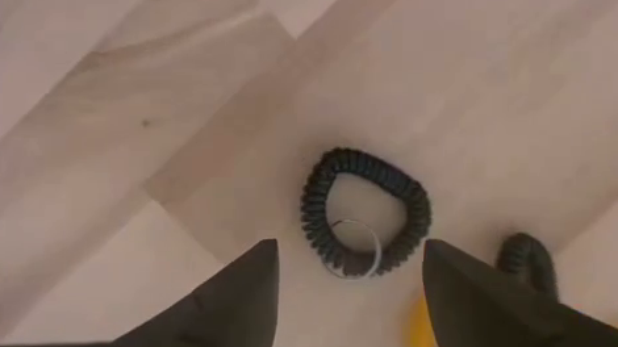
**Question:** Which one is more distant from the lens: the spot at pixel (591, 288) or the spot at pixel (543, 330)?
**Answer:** The spot at pixel (591, 288) lies farther out.

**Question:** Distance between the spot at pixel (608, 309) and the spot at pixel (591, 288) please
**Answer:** Roughly 14 mm.

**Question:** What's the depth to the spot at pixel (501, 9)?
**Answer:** 164 mm, roughly.

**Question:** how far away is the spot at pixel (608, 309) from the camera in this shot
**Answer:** It's about 182 mm away.

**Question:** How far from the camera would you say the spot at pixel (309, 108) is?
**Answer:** That's 161 mm.

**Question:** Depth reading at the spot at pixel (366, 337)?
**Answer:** 173 mm, roughly.

